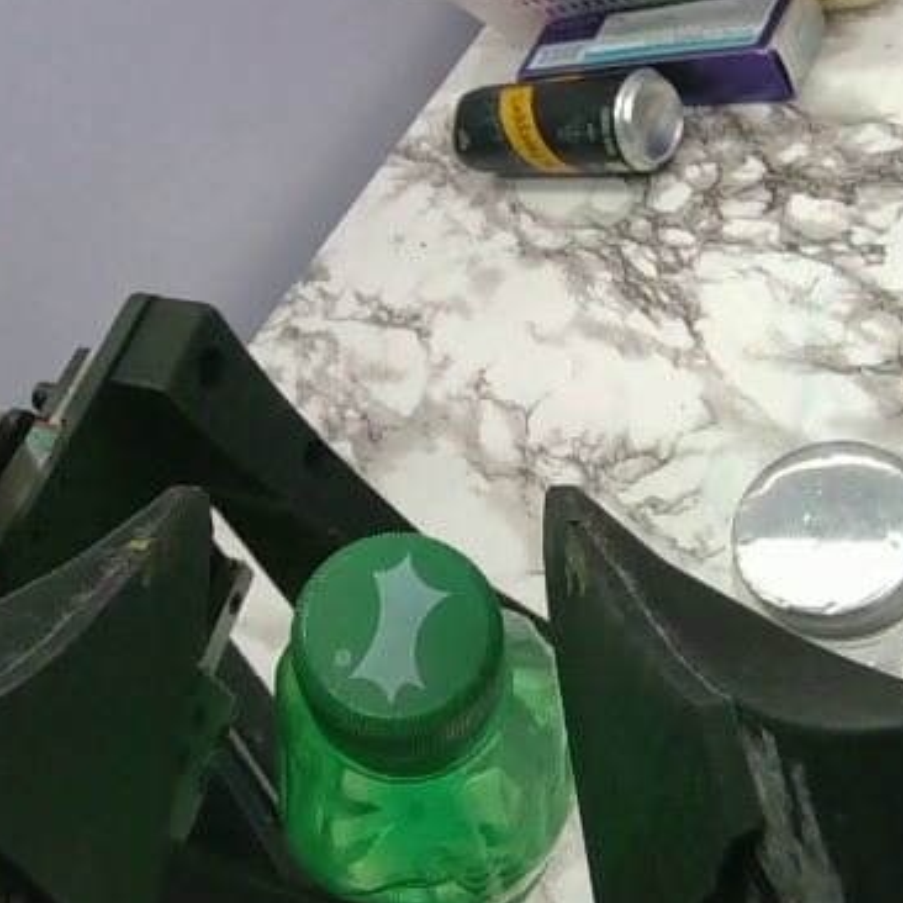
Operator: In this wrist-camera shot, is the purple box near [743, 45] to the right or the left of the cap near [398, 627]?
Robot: right
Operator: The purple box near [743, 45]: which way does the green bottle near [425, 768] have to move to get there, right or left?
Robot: right
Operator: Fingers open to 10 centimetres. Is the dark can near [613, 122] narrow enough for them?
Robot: yes
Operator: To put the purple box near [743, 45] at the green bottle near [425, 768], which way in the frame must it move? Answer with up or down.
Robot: down
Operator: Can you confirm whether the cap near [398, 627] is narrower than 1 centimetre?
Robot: no
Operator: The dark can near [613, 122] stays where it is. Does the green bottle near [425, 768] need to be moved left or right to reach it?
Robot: right
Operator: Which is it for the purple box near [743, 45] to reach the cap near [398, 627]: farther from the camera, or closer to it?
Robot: closer
